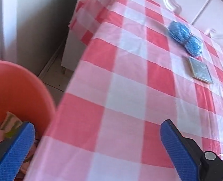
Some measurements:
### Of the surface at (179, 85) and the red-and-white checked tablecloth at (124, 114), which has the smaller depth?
the red-and-white checked tablecloth at (124, 114)

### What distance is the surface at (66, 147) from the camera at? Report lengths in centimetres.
15.2 centimetres

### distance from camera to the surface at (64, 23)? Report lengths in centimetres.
77.2 centimetres

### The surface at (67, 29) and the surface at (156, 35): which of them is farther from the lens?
the surface at (67, 29)

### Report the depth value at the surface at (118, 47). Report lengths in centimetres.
26.1 centimetres

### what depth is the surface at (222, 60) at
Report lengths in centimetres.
44.0 centimetres

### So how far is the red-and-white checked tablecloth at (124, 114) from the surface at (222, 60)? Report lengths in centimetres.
44.1 centimetres

